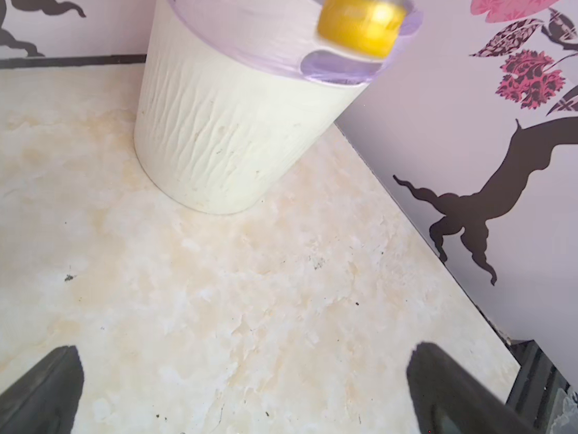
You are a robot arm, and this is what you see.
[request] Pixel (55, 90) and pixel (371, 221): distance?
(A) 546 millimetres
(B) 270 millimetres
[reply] A
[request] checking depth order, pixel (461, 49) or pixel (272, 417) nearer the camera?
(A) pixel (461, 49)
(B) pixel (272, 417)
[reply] B
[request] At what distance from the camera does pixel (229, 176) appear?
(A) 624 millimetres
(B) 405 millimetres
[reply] B
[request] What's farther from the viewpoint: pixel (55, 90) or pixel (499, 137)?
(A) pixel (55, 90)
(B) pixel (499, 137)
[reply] B
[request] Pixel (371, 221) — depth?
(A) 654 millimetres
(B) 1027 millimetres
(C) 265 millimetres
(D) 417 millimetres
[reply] A
